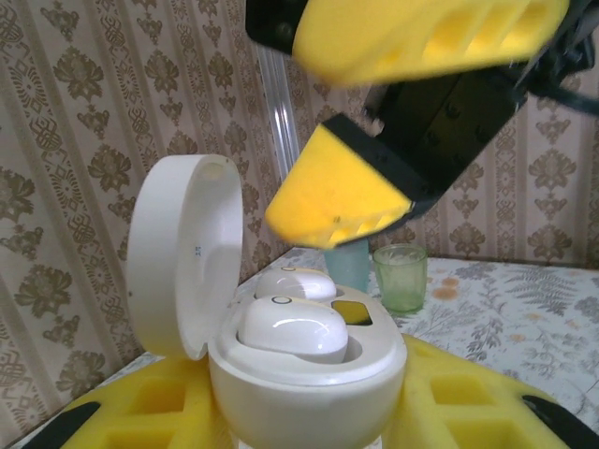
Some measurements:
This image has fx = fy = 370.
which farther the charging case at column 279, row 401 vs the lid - the lid
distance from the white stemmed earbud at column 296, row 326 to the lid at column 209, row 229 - 3.2 cm
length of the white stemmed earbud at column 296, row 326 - 1.9 cm
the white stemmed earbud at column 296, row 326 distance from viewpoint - 6.4 cm
